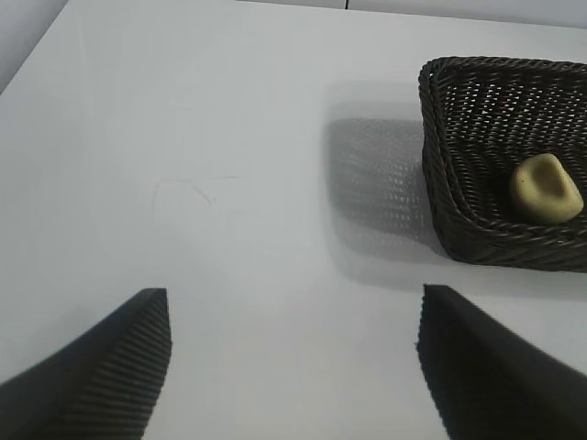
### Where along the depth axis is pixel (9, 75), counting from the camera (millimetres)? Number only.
563

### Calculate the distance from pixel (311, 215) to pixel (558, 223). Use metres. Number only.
0.22

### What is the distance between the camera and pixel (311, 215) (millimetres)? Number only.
439

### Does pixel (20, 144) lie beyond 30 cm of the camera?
yes

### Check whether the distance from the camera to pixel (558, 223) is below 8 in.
no

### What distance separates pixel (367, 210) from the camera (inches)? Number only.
18

